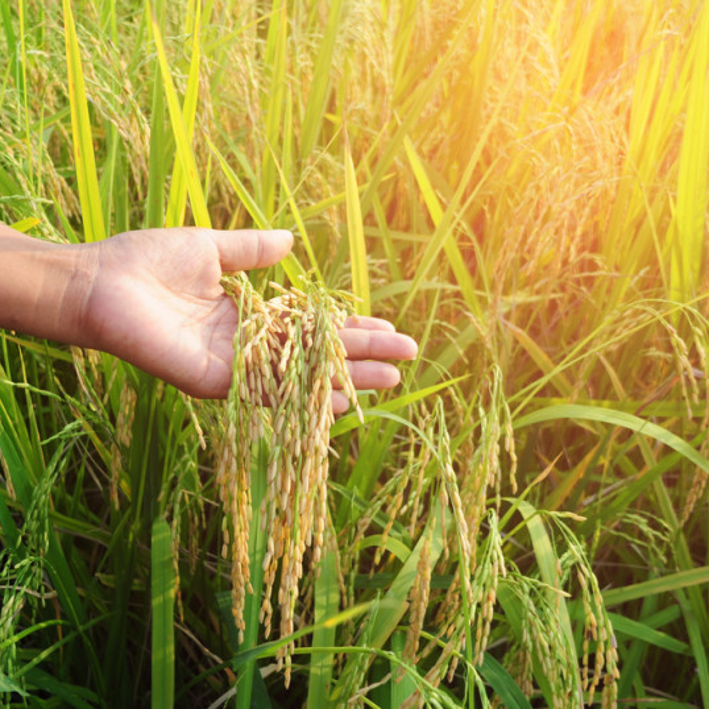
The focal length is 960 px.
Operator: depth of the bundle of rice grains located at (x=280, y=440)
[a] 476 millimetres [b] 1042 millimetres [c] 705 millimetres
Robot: a
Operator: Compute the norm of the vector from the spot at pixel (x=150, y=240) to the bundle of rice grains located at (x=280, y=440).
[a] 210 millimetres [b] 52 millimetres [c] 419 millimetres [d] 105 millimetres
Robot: a
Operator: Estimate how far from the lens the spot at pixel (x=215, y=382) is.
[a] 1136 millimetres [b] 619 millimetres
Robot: b
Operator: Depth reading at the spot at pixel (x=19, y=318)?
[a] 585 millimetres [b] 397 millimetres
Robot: a
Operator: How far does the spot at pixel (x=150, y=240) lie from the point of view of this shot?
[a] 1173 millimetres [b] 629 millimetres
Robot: b
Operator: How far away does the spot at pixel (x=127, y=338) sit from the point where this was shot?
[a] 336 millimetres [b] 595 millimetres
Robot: b
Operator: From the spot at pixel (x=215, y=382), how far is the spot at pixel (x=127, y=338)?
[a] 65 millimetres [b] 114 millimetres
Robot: a
